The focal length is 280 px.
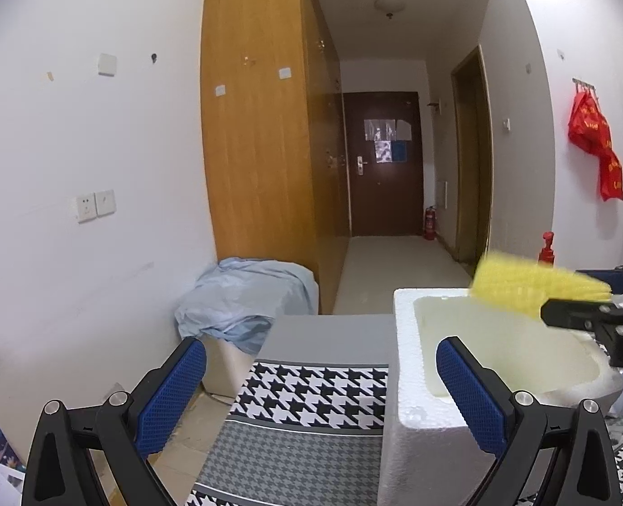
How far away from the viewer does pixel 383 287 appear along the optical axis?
2.37 m

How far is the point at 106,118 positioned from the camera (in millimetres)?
711

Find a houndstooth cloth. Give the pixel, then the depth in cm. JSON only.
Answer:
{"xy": [309, 395], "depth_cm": 34.8}

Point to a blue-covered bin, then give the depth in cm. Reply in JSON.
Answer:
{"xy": [246, 300], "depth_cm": 117.4}

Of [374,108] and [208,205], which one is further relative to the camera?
[374,108]

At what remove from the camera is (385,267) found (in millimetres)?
2797

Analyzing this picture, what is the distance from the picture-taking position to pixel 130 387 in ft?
2.67

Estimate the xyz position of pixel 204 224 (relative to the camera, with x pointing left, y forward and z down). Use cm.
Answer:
(58.0, 143.4, -15.7)

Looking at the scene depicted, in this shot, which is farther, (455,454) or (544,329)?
(544,329)

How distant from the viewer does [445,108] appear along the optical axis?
261.8 cm

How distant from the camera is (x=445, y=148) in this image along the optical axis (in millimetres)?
2845

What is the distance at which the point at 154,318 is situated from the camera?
1.01m

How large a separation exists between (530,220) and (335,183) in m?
1.61

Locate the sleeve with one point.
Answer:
(536,287)

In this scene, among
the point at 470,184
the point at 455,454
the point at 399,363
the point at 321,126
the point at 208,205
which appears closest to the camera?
the point at 455,454

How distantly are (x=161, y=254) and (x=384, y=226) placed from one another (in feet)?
10.70

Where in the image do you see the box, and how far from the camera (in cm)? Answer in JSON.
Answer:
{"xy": [418, 450], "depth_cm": 11.9}

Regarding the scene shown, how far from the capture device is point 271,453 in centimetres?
25.5

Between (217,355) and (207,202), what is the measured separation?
82.0 cm

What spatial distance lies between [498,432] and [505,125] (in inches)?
80.81

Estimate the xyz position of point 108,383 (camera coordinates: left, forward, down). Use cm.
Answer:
(72.5, 71.3, 45.7)
